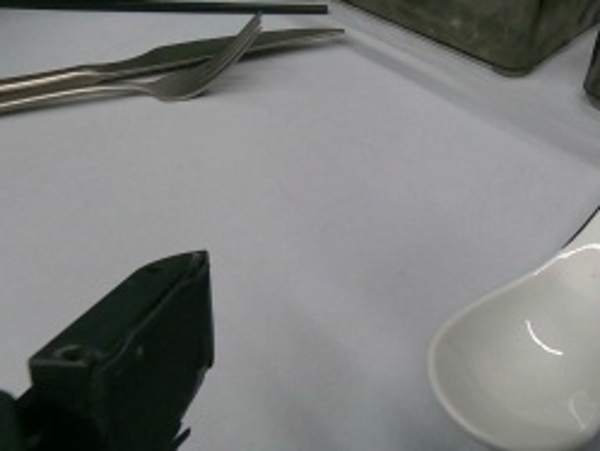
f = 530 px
Measured from the camera, the point at (425,109) is 21.6 centimetres away.
The estimated depth of the point at (259,293) from the camera is 16.7 centimetres.
As far as I can tell, the point at (326,346) is 14.9 centimetres from the camera.
In this photo, of the point at (410,162) and the point at (466,30), the one closer to the camera is the point at (410,162).
